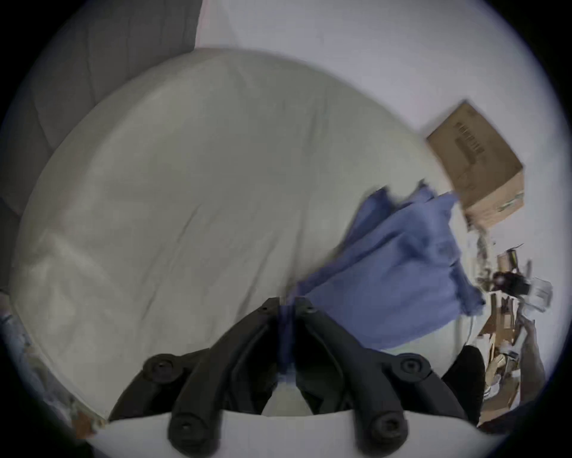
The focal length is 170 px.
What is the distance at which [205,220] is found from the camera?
15.0 cm

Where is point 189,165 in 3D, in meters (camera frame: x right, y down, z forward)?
(-0.111, -0.073, 0.165)

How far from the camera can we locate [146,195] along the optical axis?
0.136 m

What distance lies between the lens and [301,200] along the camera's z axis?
0.641ft

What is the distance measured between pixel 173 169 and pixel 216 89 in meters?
0.227

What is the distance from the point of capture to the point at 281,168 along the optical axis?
0.669 ft

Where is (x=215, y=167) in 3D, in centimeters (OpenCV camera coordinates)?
(-8.0, -7.1, 17.5)

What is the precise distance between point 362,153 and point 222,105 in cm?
27.7

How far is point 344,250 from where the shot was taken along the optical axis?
18.6 cm

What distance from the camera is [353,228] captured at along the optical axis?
207 mm

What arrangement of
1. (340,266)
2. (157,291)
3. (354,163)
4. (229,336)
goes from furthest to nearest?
(354,163), (340,266), (157,291), (229,336)

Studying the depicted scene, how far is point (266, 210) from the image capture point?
6.91 inches

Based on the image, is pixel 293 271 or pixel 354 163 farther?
pixel 354 163

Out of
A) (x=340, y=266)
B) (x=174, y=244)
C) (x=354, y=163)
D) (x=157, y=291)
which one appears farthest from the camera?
(x=354, y=163)

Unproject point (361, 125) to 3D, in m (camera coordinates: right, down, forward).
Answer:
(0.201, -0.280, 0.369)

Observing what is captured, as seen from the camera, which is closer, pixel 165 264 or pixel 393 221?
pixel 165 264

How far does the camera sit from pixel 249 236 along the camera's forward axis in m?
0.159

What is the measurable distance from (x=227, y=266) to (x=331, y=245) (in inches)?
4.44

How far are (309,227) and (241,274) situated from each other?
8.7cm

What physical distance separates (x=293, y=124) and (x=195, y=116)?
163 mm

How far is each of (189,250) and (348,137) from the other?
34.6 centimetres

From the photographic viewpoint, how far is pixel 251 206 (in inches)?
6.75

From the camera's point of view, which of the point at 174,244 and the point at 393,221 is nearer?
the point at 174,244
